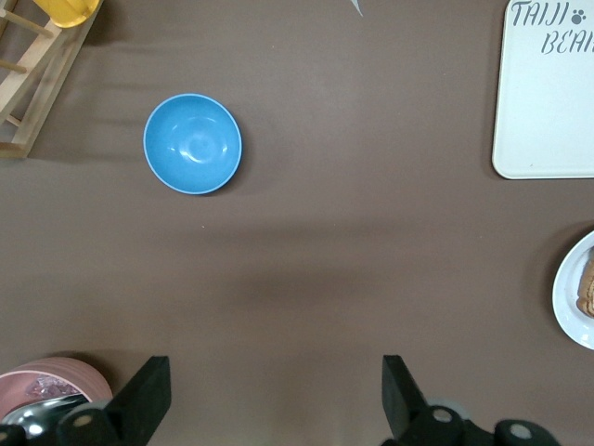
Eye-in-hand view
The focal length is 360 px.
**Question:** Quick one: depth of the blue bowl @ (x=191, y=142)?
A. 522 mm
B. 824 mm
**Answer:** A

**Question:** Estimate the camera's range to the spot at (x=535, y=350).
A. 1052 mm
B. 607 mm
**Answer:** B

**Question:** Measure the spot at (x=349, y=402) to the blue bowl @ (x=191, y=142), straight line.
A. 504 mm
B. 291 mm
**Answer:** A

**Question:** Between the spot at (x=349, y=402) and the spot at (x=244, y=139), which is nearer the lens?
A. the spot at (x=349, y=402)
B. the spot at (x=244, y=139)
**Answer:** B

